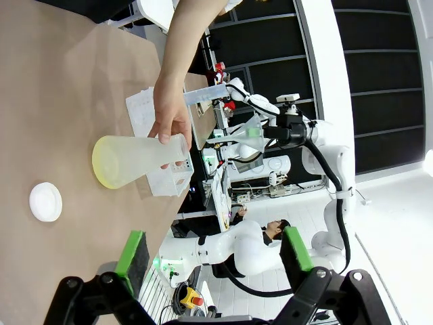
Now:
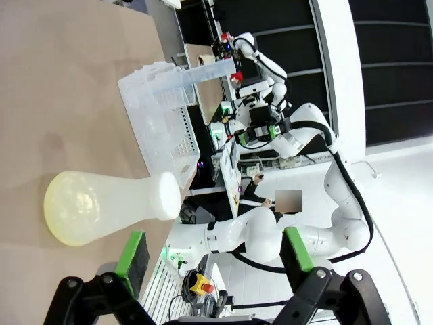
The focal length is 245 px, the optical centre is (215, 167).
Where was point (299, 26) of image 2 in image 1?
[291, 56]
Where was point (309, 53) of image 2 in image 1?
[300, 83]
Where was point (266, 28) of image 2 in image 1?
[259, 59]
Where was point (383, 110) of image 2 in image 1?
[373, 138]
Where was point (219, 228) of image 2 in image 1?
[209, 242]
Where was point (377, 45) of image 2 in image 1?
[367, 73]
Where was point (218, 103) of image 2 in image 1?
[211, 131]
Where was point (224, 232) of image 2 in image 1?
[214, 245]
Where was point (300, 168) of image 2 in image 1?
[290, 196]
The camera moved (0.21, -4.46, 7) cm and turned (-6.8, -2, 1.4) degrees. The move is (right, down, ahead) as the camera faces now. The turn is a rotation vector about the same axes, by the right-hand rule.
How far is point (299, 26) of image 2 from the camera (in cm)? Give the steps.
Same point in image 1: (291, 56)
Lens distortion: too large to triangulate
Depth: about 360.1 cm
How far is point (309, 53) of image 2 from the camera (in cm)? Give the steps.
Same point in image 1: (300, 83)
Lens distortion: too large to triangulate
Depth: about 381.5 cm
